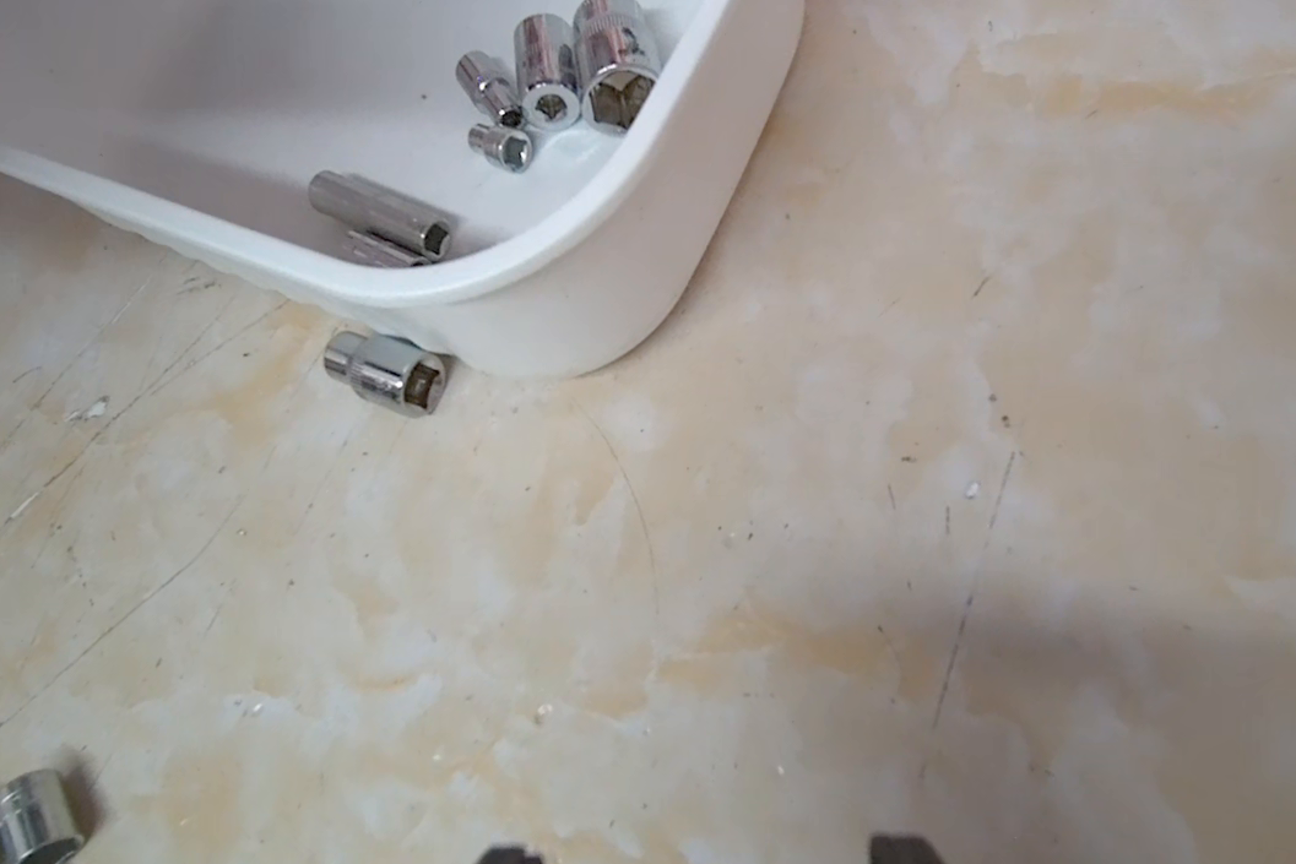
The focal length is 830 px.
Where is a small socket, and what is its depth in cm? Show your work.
Position in the image: (486, 80)
Edges: (467, 54), (521, 126)
Size in pixels = √((521 − 467)² + (126 − 54)²) = 90 px
Physical size ≈ 2.7 cm
Depth = focal length × physical size ÷ size in pixels = 830 × 2.7 ÷ 90 = 24.9 cm
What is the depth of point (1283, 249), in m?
0.19
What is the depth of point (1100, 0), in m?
0.22
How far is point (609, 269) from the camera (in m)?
0.18
